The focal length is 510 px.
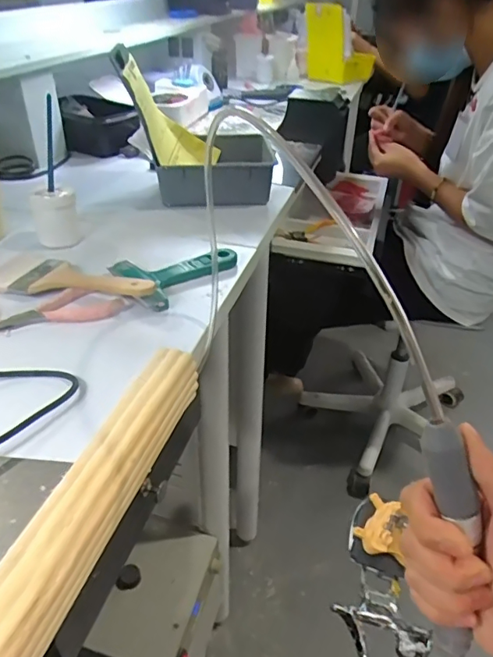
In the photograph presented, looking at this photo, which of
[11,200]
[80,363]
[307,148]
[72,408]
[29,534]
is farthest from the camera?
[307,148]

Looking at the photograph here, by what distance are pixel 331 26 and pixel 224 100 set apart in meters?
0.366

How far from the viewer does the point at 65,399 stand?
0.422 m

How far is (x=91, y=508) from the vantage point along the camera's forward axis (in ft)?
1.116

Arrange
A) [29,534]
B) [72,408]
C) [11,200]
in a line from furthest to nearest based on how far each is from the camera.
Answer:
[11,200] → [72,408] → [29,534]

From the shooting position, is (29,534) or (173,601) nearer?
(29,534)

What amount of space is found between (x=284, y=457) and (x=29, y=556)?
1134mm

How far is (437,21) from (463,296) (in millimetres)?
490

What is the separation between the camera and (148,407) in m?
0.411

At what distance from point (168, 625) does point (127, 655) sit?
0.064 metres

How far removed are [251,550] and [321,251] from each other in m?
0.692

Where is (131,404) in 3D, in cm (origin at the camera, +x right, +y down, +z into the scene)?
(-9.3, 6.1, 40.9)

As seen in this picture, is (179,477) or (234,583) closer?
(179,477)

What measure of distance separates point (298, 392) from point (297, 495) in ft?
0.983

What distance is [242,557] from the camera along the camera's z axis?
1136mm

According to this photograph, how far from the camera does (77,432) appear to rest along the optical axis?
15.52 inches

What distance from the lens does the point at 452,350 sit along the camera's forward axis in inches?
63.52

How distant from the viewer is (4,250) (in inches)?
24.49

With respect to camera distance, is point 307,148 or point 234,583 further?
point 234,583

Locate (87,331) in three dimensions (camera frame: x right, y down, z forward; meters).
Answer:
(-0.154, 0.003, 0.493)

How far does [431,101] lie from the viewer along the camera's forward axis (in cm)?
137.1

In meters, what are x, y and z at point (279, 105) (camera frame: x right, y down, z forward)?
(0.074, -0.499, 1.136)

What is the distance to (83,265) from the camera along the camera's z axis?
60.8 centimetres
